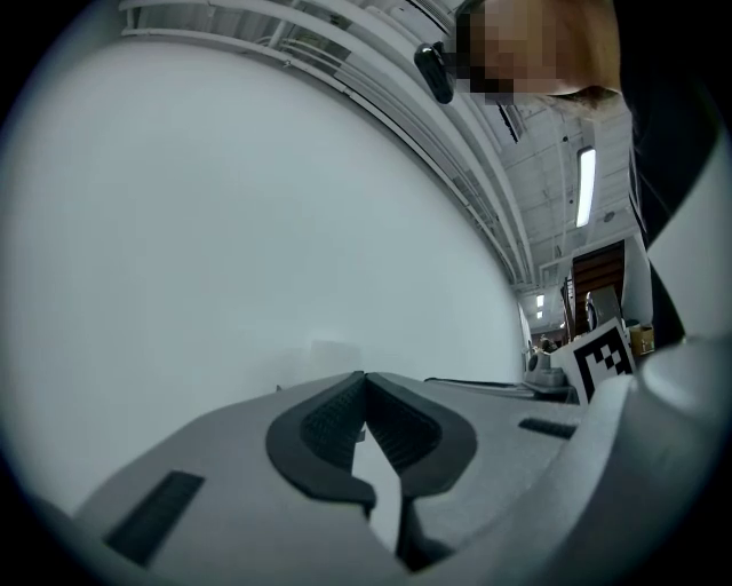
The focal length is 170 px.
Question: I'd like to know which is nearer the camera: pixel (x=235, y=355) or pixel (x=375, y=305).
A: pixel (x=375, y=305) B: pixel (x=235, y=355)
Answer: B: pixel (x=235, y=355)

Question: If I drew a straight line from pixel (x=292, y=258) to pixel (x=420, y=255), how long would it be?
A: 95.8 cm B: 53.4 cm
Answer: B: 53.4 cm

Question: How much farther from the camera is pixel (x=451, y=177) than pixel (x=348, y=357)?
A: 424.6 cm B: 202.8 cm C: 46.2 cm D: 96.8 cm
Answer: D: 96.8 cm

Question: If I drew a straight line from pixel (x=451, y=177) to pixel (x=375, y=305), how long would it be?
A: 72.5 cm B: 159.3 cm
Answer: B: 159.3 cm

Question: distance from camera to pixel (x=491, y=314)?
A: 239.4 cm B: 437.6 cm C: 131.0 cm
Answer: C: 131.0 cm

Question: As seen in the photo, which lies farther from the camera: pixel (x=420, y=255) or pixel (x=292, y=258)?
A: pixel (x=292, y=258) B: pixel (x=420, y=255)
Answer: B: pixel (x=420, y=255)

